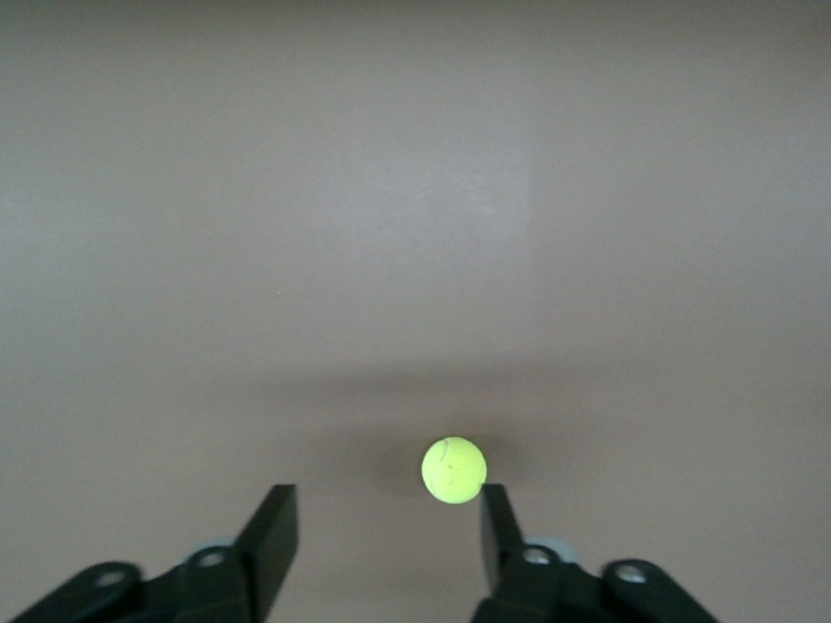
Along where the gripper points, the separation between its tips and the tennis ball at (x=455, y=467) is 0.31 m.
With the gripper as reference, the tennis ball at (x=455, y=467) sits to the right.
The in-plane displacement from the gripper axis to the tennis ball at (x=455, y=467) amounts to 0.04 m to the right and 0.11 m down.
